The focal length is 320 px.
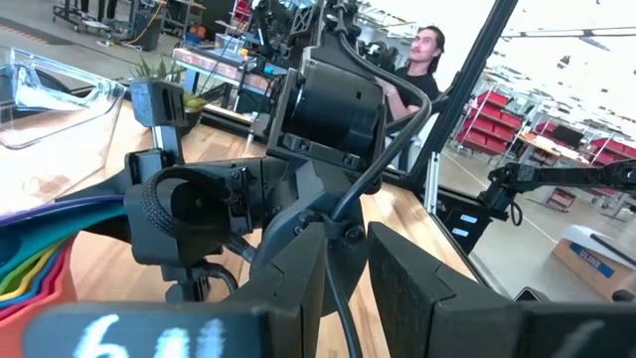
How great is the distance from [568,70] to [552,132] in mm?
781

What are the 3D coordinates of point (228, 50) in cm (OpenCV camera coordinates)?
(-59.2, -84.5, 205.5)

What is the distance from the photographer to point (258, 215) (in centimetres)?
23.6

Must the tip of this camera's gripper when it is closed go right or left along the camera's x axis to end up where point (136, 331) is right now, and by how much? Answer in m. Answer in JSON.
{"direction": "left", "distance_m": 0.031}

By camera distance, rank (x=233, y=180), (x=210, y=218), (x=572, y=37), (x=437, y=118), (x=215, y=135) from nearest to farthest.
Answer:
(x=210, y=218) → (x=233, y=180) → (x=215, y=135) → (x=437, y=118) → (x=572, y=37)

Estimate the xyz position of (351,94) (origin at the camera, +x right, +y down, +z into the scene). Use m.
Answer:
(0.021, -0.058, 0.215)

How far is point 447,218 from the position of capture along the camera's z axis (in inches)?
32.69

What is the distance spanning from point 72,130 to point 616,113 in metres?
5.321

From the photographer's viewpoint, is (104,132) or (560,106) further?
(560,106)

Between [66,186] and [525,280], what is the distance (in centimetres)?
307.6

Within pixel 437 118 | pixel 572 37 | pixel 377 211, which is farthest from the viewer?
pixel 572 37

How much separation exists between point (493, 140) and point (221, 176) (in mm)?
4835

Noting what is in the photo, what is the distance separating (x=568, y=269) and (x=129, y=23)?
583.8 centimetres

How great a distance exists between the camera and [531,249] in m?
3.283

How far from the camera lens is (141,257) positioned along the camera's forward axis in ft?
0.620

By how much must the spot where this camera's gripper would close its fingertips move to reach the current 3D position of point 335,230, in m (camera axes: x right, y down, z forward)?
(-0.002, 0.006, 0.059)

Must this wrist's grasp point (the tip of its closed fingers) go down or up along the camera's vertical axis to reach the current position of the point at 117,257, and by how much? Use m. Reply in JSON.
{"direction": "down", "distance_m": 0.052}

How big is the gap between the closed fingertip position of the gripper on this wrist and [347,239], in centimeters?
6.4

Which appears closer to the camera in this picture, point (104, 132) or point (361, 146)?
point (361, 146)

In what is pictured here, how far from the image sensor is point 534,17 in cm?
397.4

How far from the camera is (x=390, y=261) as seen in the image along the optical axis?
8.1cm

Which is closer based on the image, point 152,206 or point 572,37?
point 152,206

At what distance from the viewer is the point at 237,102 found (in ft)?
6.321

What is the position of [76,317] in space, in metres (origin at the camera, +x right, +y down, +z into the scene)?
(-0.027, 0.015, 0.035)

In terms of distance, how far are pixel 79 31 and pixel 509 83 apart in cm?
565.8

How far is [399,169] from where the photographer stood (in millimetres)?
854

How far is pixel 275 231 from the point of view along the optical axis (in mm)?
168
